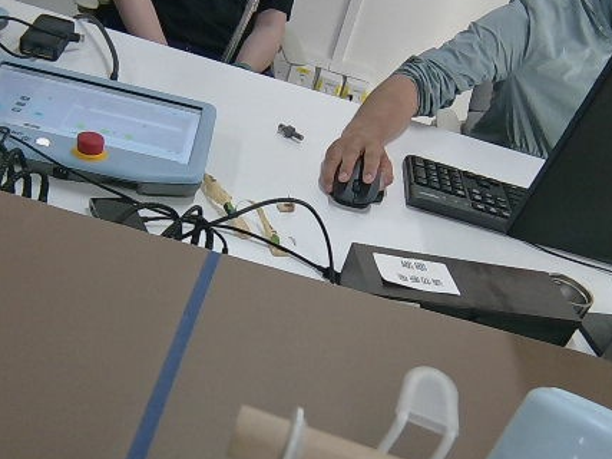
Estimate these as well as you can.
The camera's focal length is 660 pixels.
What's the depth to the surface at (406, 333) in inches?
19.7 inches.

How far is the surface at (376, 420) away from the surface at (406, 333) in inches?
3.9 inches.

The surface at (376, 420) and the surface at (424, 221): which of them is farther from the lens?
The surface at (424, 221).

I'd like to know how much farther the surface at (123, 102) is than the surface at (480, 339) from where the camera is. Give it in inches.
13.3 inches.

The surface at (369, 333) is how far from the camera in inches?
19.2 inches.

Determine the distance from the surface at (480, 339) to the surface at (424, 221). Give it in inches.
14.7 inches.

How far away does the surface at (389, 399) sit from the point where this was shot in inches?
17.2 inches.

